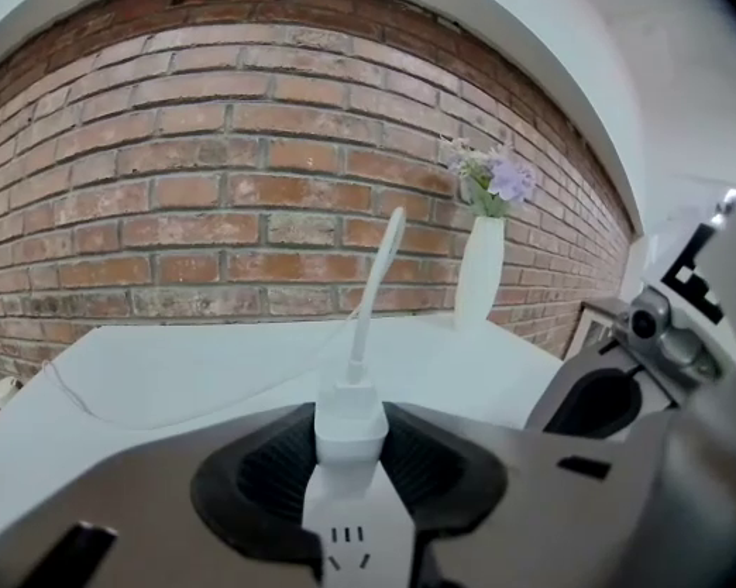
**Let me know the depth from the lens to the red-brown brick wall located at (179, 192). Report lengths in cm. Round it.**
24cm

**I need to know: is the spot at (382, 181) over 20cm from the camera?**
yes

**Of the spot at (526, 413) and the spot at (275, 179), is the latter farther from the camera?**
yes

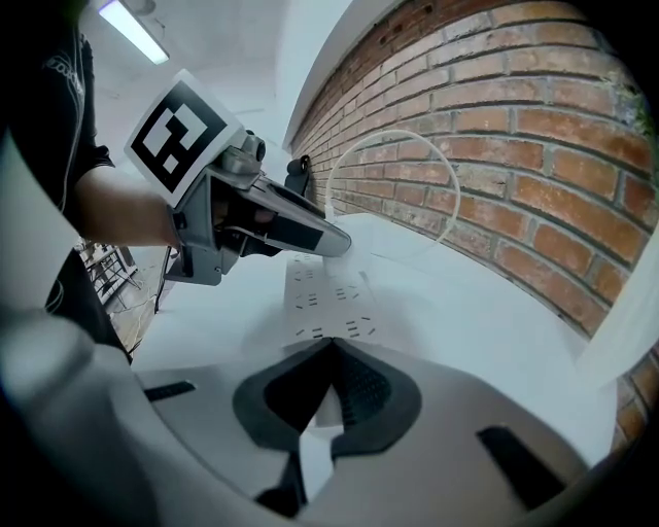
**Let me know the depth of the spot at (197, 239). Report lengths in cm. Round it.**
9cm

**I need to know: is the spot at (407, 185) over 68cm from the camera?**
no

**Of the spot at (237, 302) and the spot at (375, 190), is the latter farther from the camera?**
yes

